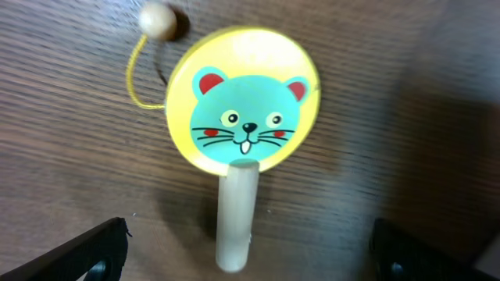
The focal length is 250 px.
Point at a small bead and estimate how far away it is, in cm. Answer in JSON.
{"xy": [157, 18], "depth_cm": 7.8}
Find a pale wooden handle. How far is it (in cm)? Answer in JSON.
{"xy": [238, 183], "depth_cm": 9.2}
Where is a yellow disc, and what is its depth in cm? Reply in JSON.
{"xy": [242, 100], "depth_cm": 7.8}
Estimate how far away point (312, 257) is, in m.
0.132
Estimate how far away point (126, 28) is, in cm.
8.7
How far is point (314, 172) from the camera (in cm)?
11.1
